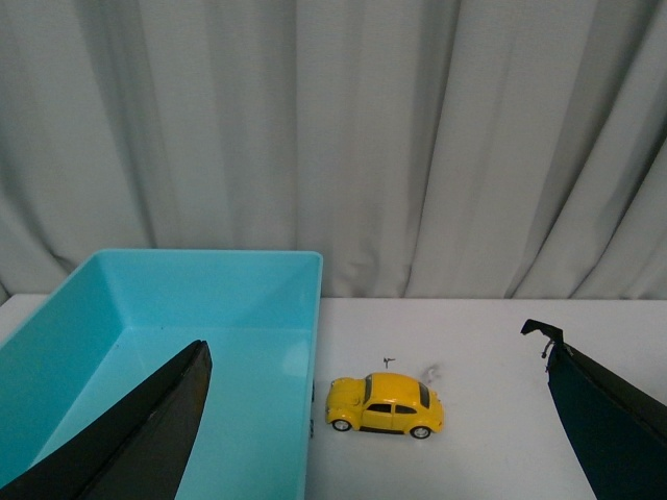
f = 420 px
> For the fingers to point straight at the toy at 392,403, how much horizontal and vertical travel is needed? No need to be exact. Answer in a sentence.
Correction is 4cm right and 22cm down.
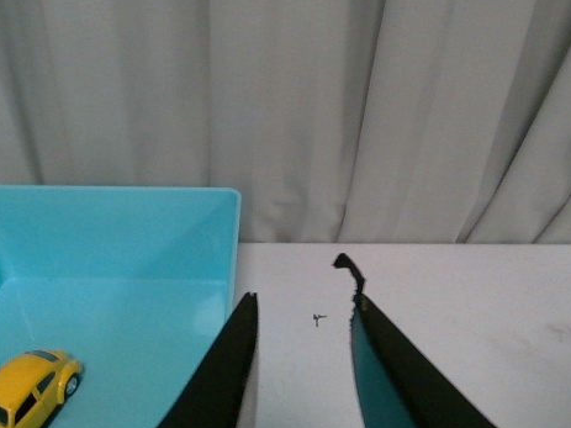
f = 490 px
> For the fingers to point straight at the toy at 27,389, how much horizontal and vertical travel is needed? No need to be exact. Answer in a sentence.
Correction is 16cm left and 21cm down.
